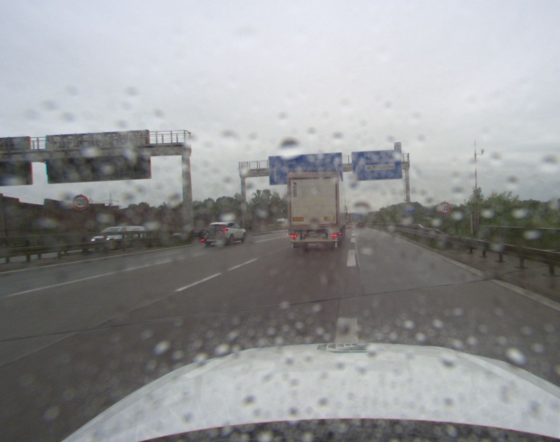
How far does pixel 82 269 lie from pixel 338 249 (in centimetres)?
964

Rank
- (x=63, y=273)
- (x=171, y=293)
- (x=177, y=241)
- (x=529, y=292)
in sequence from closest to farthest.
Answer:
1. (x=529, y=292)
2. (x=171, y=293)
3. (x=63, y=273)
4. (x=177, y=241)

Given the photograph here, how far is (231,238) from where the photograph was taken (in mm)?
23698

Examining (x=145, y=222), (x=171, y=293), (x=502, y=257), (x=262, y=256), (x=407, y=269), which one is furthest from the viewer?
(x=145, y=222)

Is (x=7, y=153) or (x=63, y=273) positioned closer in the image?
(x=63, y=273)

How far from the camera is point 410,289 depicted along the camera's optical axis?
22.0 feet

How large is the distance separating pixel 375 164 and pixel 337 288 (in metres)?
33.6

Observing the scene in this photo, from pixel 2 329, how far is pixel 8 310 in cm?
149

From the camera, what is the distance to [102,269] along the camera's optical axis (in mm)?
12606

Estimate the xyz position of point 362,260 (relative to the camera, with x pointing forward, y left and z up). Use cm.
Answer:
(1211, -317, -147)

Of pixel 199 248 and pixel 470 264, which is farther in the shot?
pixel 199 248

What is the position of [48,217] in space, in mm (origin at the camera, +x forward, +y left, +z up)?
(41606, 24646, 357)

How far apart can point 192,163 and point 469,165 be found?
33.7m

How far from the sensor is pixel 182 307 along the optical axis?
6.35m

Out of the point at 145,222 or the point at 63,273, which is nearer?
the point at 63,273

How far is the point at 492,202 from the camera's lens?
58.1 ft

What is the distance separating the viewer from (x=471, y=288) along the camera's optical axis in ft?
20.9

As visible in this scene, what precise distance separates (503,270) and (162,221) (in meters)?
60.1

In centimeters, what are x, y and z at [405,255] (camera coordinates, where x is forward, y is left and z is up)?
(1274, -516, -141)

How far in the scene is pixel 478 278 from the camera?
7.48 meters

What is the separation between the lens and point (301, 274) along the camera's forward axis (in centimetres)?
927

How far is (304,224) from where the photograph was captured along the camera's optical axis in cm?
1558

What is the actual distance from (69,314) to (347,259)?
8.63 metres
